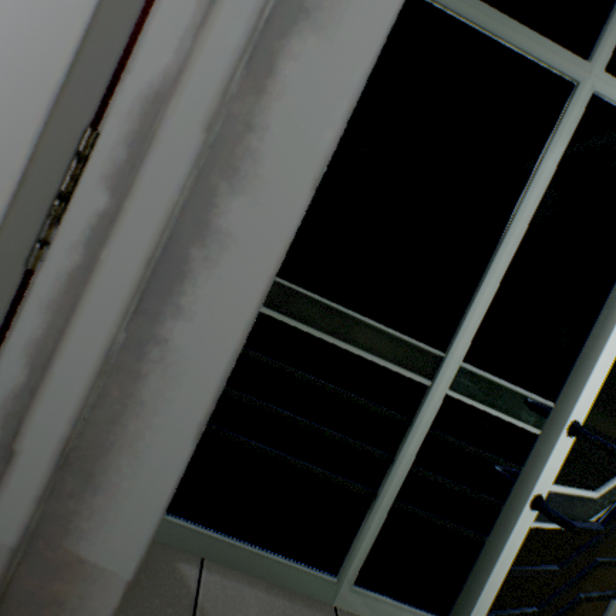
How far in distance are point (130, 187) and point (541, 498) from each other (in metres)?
1.29

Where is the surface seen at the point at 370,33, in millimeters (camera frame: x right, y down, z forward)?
(72, -318, 498)

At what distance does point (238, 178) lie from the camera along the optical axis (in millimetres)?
511

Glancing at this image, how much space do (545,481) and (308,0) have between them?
1.28 meters

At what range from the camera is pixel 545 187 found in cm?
153

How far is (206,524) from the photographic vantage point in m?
1.64

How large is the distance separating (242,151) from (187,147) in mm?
66

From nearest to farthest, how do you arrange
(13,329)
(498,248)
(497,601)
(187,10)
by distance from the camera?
(187,10), (13,329), (497,601), (498,248)

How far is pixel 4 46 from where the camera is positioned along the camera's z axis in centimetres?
42

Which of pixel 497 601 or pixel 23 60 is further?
pixel 497 601

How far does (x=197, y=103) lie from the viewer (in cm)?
46

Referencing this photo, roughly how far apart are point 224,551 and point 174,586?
21cm

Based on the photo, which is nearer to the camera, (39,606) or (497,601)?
(39,606)

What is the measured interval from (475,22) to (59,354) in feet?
5.12

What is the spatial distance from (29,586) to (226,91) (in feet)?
2.04

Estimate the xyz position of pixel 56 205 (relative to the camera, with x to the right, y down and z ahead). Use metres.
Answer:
(-0.28, -0.11, 0.49)

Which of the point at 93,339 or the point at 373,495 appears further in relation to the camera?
the point at 373,495

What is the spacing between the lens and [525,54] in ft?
4.77

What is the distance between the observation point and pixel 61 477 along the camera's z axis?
553 mm

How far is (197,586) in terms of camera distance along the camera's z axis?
4.92 feet

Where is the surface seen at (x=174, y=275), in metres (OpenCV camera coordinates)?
(-0.16, -0.04, 0.52)

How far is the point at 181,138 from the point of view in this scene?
18.4 inches

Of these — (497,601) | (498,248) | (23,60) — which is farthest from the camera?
(498,248)
